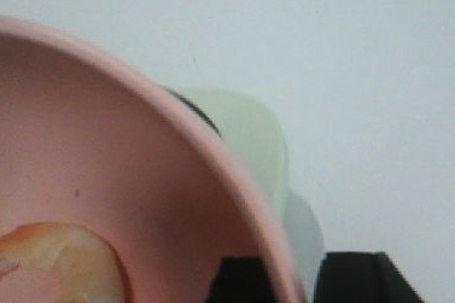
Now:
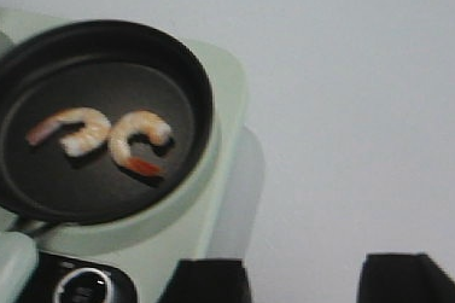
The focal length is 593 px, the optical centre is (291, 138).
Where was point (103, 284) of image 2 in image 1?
out of view
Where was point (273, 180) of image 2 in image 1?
hidden
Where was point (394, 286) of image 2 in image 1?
on the gripper
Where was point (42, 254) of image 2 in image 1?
out of view
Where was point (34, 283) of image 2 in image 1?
out of view
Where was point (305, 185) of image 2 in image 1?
hidden
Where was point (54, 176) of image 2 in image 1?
out of view
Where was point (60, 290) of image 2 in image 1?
out of view
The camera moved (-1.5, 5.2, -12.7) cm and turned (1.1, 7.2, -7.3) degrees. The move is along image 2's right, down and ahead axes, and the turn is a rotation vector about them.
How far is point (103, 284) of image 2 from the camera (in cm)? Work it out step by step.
Same point in image 1: out of view, so can't triangulate
Estimated depth ≈ 32.8 cm
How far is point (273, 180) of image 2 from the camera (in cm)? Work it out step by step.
Same point in image 1: hidden, so can't triangulate
Estimated depth ≈ 46.5 cm
